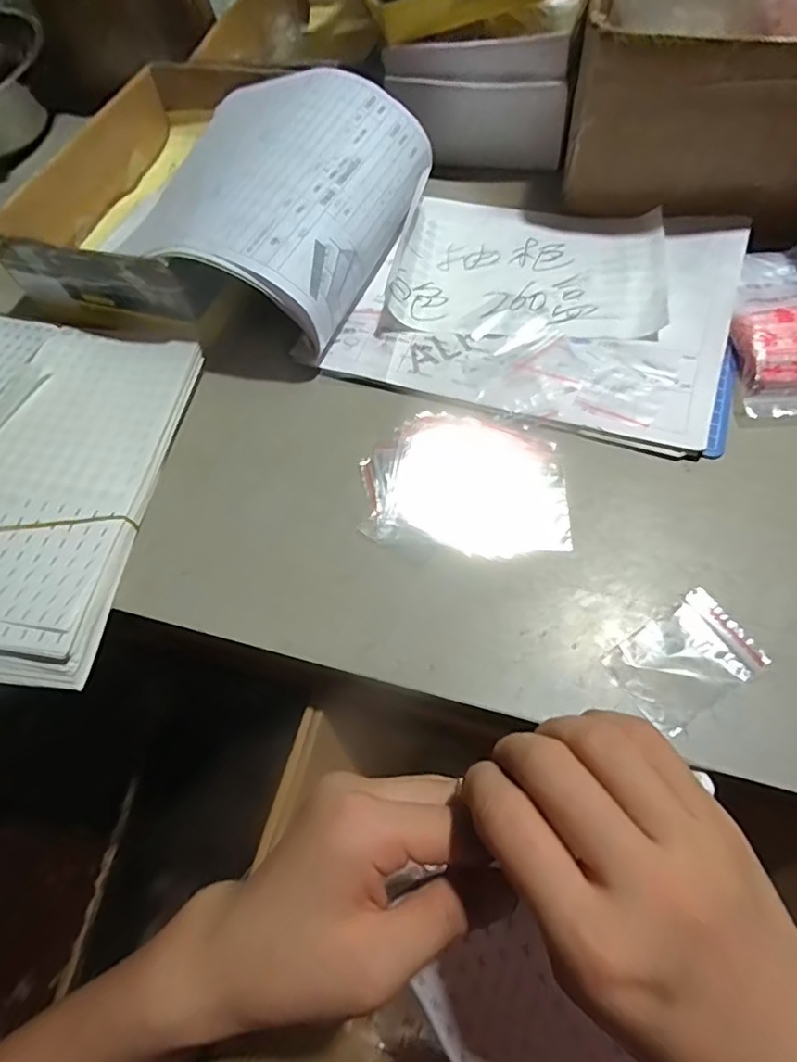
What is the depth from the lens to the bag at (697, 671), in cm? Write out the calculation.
Edges: (631, 703), (736, 621)
Actual size across the view ≈ 6.8 cm
Size in pixels = √((736 - 631)² + (703 - 621)²) = 133 px
Focal length ≈ 550 px
Distance from the camera = focal length × actual size / size in pixels = 550 × 6.8 / 133 = 28.1 cm
